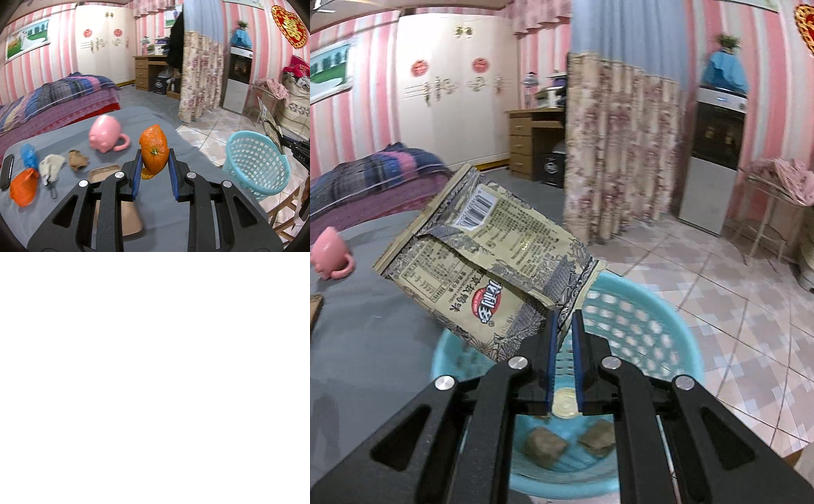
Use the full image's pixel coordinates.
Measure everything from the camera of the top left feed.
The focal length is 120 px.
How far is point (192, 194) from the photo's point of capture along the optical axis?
61mm

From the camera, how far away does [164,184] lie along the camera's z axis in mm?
203

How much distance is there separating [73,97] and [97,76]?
0.377 m

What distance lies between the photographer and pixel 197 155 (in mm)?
262

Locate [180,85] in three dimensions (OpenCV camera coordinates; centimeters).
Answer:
(41.3, -62.0, 188.1)

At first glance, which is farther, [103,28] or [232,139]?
[103,28]

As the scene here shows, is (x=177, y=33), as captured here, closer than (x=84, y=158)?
No

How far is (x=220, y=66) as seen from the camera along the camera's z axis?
1221mm

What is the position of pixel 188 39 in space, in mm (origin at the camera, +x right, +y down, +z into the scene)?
(293, -724, 818)

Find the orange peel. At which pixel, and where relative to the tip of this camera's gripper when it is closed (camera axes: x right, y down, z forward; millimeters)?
[154, 151], offset (0, -11, -30)

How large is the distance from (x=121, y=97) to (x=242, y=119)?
204.2cm

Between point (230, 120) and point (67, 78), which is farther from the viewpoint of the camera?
point (67, 78)

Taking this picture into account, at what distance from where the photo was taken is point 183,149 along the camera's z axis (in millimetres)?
280

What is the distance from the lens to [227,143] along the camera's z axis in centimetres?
28.5

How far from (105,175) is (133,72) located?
3046 millimetres

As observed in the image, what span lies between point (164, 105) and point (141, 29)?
2223 millimetres

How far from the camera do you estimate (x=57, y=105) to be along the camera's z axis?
2.554 ft

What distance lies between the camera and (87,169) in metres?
0.225
